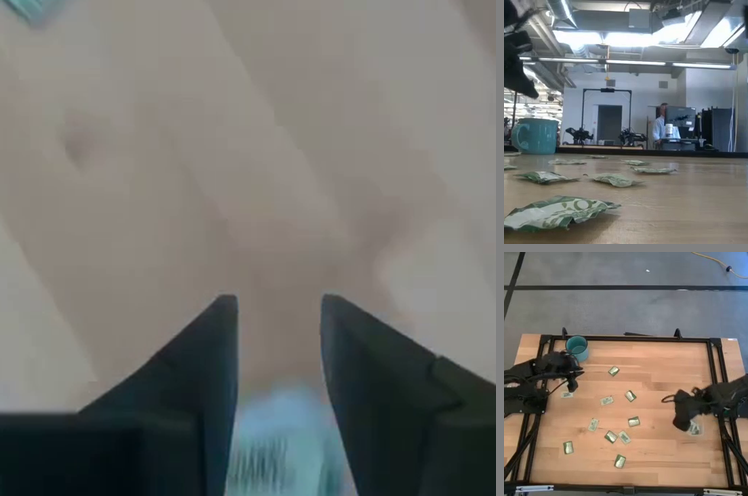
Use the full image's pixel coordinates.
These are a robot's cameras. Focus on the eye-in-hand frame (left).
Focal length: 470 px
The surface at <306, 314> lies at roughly 22 cm from the camera.
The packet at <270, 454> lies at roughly 23 cm from the camera.
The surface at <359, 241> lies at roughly 22 cm from the camera.
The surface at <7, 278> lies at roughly 23 cm from the camera.
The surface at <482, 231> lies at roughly 22 cm from the camera.
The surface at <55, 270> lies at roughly 23 cm from the camera.
